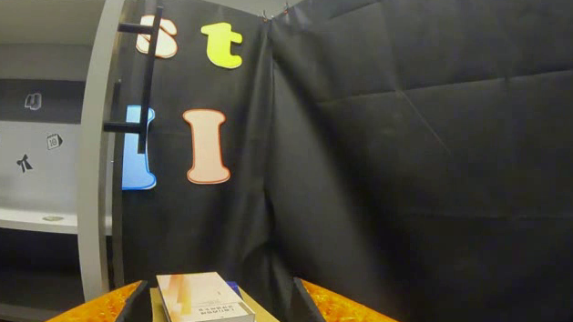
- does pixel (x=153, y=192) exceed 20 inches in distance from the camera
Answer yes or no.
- yes
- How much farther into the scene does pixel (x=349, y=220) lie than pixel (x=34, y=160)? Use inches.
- around 14.9 inches
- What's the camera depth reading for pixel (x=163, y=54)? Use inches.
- around 36.6 inches
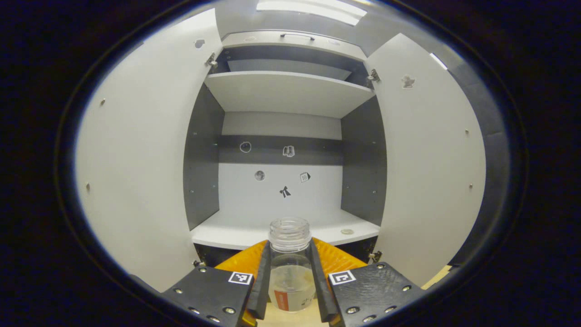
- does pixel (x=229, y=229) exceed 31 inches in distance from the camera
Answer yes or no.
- no
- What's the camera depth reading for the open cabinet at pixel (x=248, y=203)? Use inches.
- around 19.8 inches
